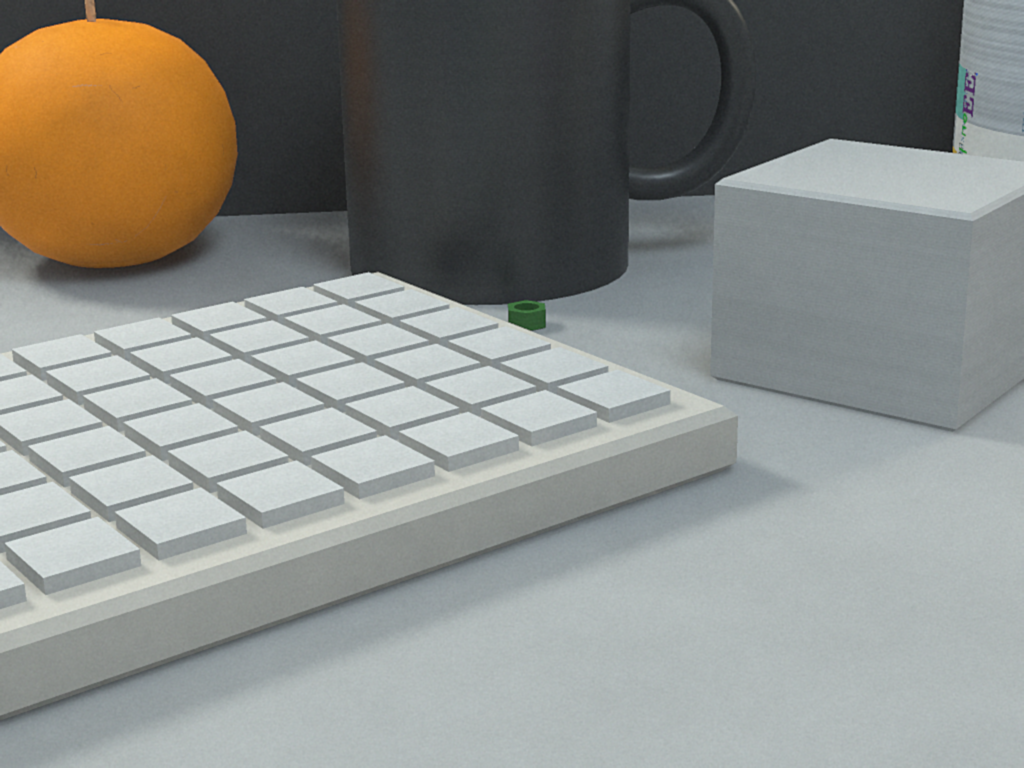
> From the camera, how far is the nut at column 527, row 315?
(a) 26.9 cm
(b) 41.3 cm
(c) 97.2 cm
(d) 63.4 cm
(b) 41.3 cm
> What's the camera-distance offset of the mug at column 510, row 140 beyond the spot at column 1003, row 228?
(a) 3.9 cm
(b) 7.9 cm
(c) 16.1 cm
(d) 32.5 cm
(b) 7.9 cm
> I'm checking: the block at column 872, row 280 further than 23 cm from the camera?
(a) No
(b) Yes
(b) Yes
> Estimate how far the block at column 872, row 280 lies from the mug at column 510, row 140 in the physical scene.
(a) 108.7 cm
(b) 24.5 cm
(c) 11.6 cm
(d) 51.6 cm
(c) 11.6 cm
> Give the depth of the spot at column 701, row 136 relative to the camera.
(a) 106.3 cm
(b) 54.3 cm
(b) 54.3 cm
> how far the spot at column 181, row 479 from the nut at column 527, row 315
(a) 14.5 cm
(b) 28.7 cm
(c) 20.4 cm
(a) 14.5 cm
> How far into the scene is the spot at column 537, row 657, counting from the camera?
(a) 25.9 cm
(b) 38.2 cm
(a) 25.9 cm
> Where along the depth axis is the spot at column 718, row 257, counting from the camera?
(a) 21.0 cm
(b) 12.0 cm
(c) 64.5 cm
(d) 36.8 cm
(d) 36.8 cm
